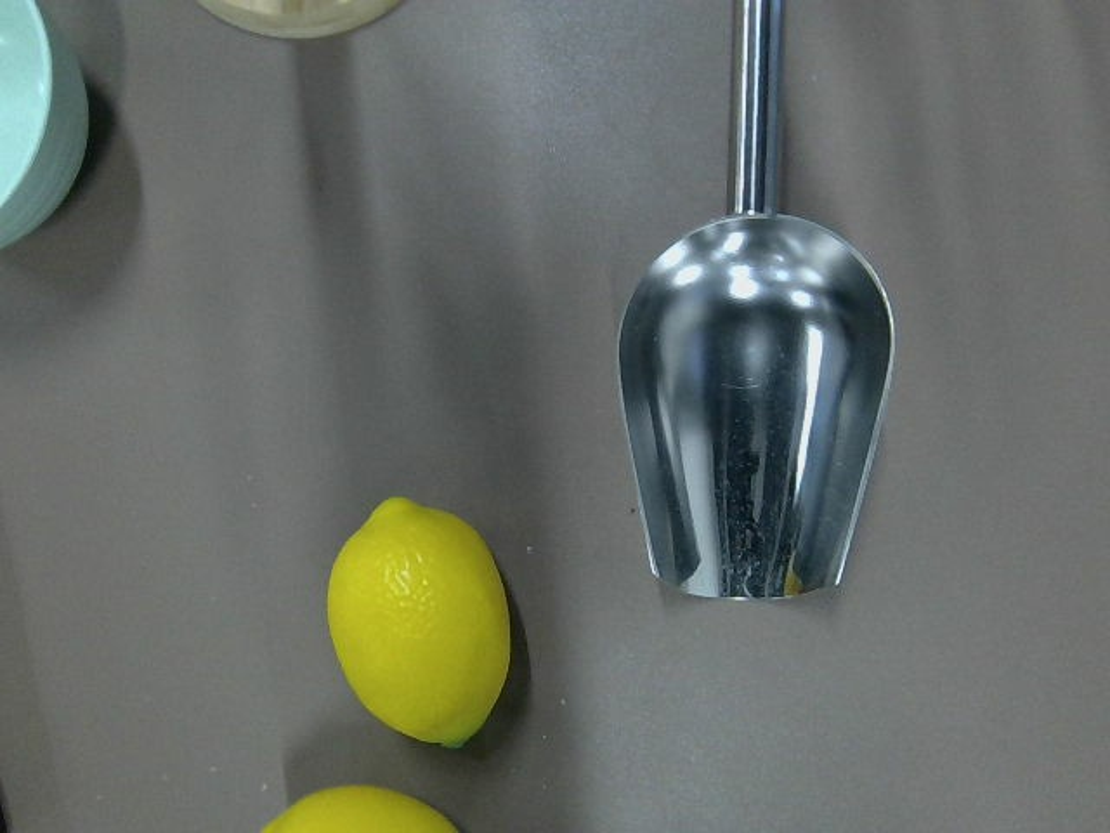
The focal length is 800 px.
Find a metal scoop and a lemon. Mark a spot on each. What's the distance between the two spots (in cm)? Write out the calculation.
Metal scoop: pixel (757, 328), depth ≈ 28.4 cm
Lemon: pixel (418, 611), depth ≈ 27.6 cm
Difference across the image ≈ 15.4 cm
Depth difference = 28.4 - 27.6 = 0.8 cm
Distance = √(difference across the image² + depth difference²) = √(15.4² + 0.8²) = 15.4 cm
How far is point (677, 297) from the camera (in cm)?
28.7
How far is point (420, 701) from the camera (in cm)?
27.8
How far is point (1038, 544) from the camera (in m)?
0.313
